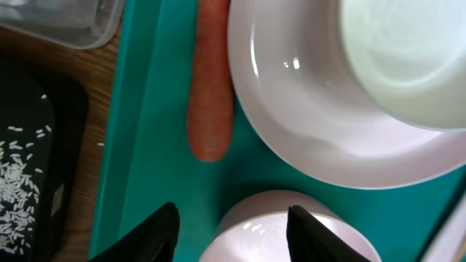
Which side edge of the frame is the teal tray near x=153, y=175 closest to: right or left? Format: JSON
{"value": "left"}
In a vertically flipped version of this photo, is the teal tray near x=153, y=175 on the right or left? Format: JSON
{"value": "left"}
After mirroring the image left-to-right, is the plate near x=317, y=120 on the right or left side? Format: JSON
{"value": "left"}
